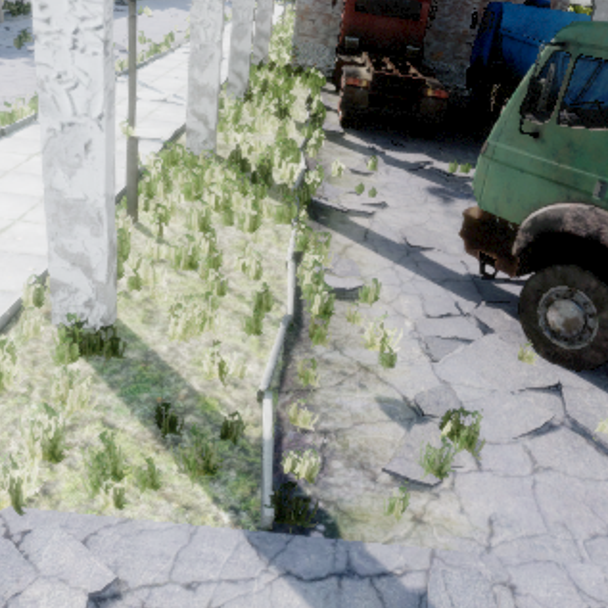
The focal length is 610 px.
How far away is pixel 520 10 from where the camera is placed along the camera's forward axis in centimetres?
1883

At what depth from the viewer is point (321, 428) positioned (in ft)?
18.9

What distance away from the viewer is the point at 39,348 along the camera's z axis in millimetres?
6320

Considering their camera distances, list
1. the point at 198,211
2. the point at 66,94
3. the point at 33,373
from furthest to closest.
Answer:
the point at 198,211
the point at 33,373
the point at 66,94

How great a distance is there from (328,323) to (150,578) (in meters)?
3.47

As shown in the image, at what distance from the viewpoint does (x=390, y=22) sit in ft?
66.8

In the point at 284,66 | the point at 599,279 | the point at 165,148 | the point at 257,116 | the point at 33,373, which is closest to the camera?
the point at 33,373

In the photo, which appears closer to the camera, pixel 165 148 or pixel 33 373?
pixel 33 373

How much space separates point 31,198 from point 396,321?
608 centimetres

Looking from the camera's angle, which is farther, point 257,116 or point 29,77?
point 29,77

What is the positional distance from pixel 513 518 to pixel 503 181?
3.86 m

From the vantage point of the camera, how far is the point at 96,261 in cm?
635

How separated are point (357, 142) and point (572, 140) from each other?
9.69 metres

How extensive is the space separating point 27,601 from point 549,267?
592cm

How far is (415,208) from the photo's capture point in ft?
38.2

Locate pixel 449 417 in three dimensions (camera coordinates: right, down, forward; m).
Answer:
(1.38, 1.05, 5.81)

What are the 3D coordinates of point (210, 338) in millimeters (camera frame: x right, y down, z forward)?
(-1025, 356, 6845)

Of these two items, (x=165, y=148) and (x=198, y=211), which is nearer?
(x=198, y=211)

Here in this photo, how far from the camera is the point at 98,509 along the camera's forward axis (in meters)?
4.68

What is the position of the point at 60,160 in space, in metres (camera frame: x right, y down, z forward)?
(-2.30, -1.39, 5.84)

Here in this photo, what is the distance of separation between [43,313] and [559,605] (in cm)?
567

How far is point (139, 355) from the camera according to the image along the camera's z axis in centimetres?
641

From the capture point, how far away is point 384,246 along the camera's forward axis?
9771 millimetres
